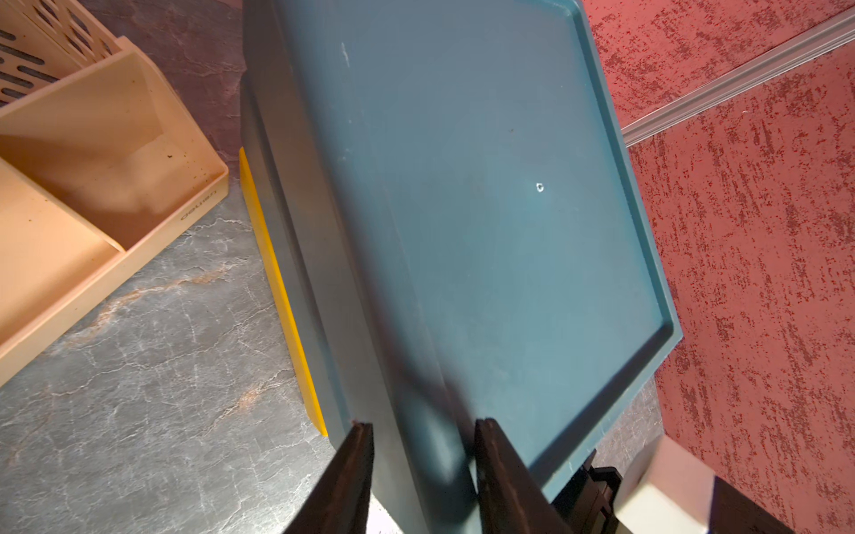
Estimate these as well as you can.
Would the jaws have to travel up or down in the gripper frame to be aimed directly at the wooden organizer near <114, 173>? up
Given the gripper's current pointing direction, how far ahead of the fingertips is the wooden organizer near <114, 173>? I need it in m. 0.165 m
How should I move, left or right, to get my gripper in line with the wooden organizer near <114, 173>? left
